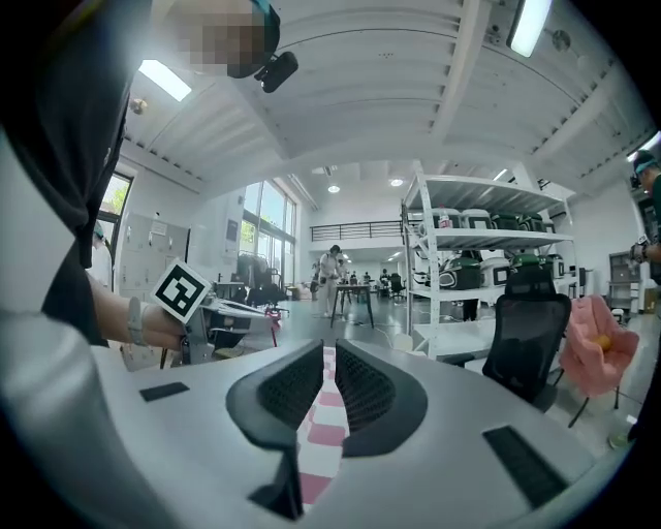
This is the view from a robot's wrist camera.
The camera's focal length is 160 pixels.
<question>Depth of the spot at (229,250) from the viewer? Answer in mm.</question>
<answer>about 3169 mm</answer>
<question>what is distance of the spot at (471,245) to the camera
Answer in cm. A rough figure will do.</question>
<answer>about 117 cm</answer>
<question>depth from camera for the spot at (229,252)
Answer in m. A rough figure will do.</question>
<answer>about 3.17 m</answer>
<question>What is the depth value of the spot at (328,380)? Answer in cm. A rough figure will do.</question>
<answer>about 49 cm</answer>
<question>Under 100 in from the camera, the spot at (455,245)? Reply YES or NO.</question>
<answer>YES</answer>
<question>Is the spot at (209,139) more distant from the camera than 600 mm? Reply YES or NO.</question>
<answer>YES</answer>
